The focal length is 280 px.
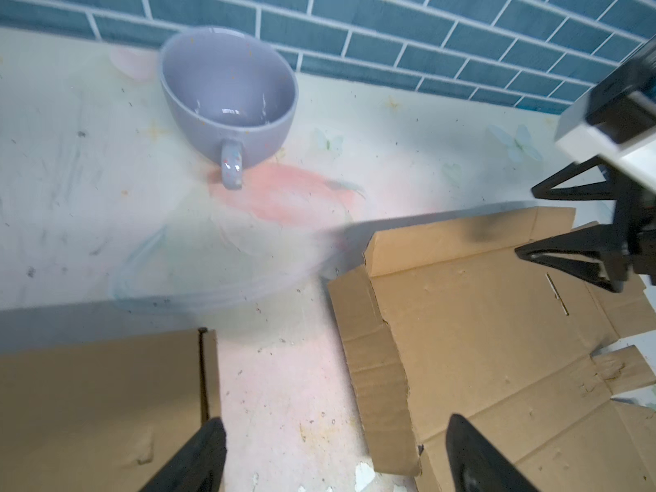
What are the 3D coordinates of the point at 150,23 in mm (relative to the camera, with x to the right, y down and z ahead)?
(-216, -253, 365)

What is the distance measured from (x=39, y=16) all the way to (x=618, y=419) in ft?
2.674

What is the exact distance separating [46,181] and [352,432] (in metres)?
0.343

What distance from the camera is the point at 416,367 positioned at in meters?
0.272

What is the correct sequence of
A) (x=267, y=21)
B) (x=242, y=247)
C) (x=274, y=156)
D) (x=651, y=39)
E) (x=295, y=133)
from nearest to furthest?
(x=242, y=247)
(x=274, y=156)
(x=295, y=133)
(x=267, y=21)
(x=651, y=39)

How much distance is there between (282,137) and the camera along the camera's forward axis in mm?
278

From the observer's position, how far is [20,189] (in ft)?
0.810

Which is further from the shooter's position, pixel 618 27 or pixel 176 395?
pixel 618 27

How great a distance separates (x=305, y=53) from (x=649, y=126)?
0.399m

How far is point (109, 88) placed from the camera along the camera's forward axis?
1.031 feet

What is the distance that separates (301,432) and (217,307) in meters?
0.125

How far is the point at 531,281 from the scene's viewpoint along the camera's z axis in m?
0.372

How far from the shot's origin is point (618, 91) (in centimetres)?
16.9

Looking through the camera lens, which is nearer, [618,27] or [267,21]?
[267,21]

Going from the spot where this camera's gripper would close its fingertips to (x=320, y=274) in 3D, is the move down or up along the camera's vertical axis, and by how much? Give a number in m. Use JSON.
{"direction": "up", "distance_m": 0.029}

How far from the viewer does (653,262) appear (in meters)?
0.194

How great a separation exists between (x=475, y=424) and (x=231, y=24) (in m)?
0.528

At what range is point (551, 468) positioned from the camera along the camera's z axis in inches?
10.55

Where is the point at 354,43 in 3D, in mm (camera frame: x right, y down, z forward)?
(40, -278, 431)

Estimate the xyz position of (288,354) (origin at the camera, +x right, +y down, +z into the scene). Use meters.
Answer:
(-0.036, 0.093, 0.246)

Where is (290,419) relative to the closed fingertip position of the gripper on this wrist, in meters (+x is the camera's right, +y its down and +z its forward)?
(-0.032, 0.080, 0.135)

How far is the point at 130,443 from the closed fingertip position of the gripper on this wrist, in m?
0.139

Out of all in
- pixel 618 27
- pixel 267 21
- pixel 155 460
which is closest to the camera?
pixel 155 460

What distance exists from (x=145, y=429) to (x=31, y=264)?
0.170 meters

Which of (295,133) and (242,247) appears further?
(295,133)

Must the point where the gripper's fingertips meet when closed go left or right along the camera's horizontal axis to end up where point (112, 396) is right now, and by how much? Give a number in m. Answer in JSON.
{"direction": "left", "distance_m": 0.128}

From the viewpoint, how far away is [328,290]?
265mm
